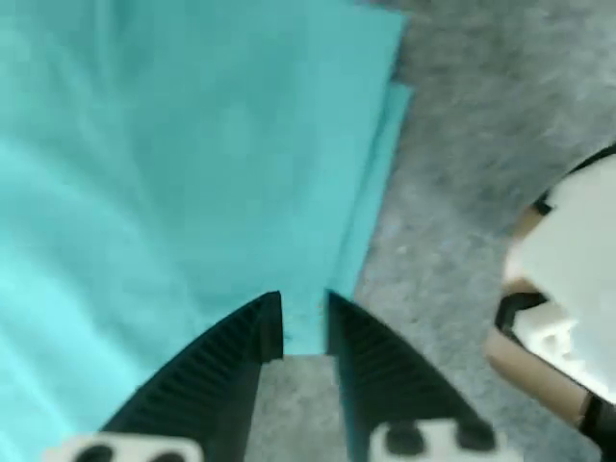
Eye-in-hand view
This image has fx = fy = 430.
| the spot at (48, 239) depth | 18 centimeters. |
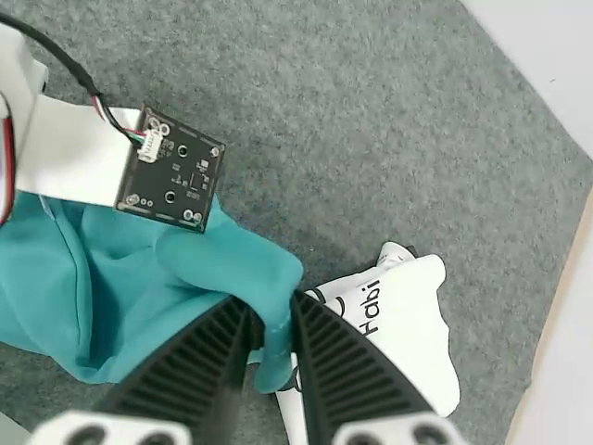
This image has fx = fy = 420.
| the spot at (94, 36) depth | 27 centimeters. |
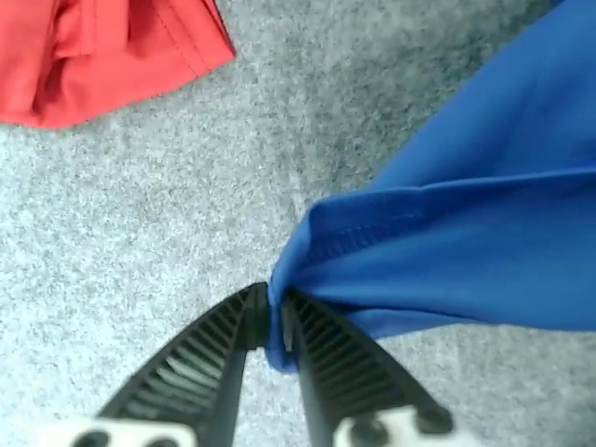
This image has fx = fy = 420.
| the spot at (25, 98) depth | 16 centimeters. |
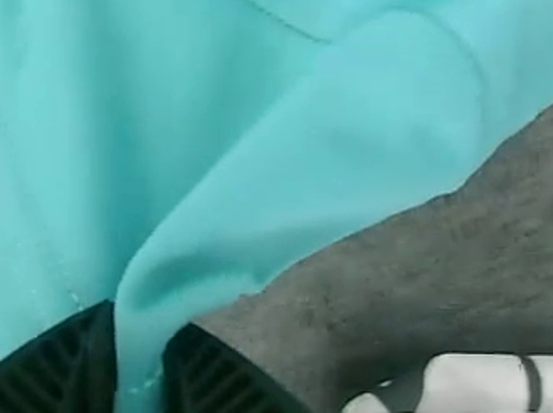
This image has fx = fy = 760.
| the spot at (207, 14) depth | 17 centimeters. |
